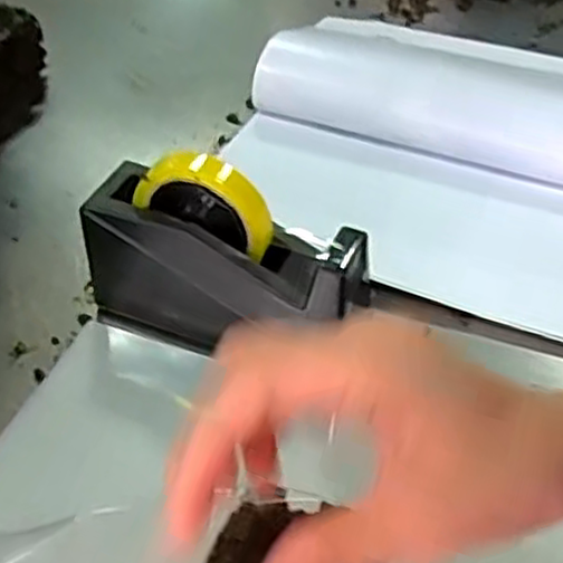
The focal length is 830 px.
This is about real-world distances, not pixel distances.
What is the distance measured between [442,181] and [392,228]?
0.255 ft

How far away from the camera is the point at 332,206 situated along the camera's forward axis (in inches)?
28.13

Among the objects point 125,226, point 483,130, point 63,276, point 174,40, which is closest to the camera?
point 125,226

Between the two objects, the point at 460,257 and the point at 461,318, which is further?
the point at 460,257

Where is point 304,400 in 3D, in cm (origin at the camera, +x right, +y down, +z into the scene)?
(0.6, 3.2, 22.6)

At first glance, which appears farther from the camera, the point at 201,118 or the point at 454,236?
the point at 201,118

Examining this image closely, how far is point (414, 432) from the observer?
0.23 meters

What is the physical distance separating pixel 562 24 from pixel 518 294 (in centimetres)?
41.1

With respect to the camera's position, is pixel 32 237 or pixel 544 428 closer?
pixel 544 428

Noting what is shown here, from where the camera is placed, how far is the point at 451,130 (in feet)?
2.45

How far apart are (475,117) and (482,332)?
0.724 feet

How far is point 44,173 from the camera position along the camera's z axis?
2.519 feet

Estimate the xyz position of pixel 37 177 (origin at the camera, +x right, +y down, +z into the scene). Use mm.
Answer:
(-222, -95, 760)

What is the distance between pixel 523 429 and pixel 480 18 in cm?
80.5

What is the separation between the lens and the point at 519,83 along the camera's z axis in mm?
766

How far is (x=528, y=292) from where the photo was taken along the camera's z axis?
2.219ft

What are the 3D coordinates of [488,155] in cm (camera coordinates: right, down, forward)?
(17.9, -10.8, 73.9)

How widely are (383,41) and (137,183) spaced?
36.4cm

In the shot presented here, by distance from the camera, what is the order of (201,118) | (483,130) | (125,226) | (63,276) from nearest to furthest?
(125,226)
(63,276)
(483,130)
(201,118)

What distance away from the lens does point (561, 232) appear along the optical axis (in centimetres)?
68.9

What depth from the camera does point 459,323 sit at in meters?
0.62

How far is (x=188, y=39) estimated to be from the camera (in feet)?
3.06

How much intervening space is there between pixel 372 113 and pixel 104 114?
25.8 cm
